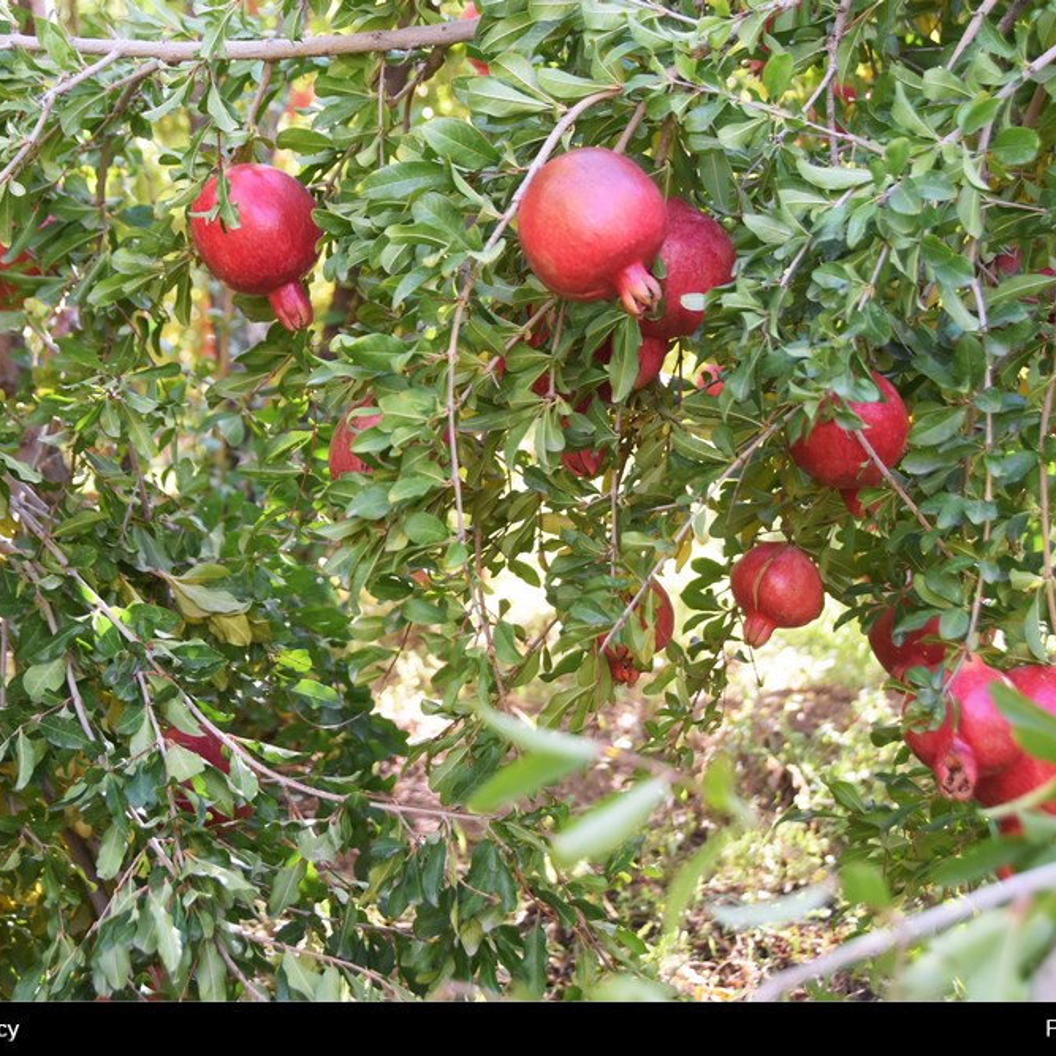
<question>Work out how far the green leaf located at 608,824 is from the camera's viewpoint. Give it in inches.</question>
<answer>In camera coordinates, the green leaf located at 608,824 has a depth of 23.7 in.</answer>
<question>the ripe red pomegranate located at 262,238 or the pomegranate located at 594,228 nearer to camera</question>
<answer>Measured from the camera, the closer of the ripe red pomegranate located at 262,238 and the pomegranate located at 594,228 is the pomegranate.</answer>
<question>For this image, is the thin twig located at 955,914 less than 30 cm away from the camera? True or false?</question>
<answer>false</answer>
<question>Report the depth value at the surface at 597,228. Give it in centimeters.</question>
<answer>The distance between the lens and the surface at 597,228 is 92.5 cm.</answer>
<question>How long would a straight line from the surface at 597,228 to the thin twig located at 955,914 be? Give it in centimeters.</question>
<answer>The surface at 597,228 and the thin twig located at 955,914 sit about 45.8 cm from each other.</answer>
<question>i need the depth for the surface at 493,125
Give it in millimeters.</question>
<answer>The surface at 493,125 sits 1030 mm from the camera.</answer>
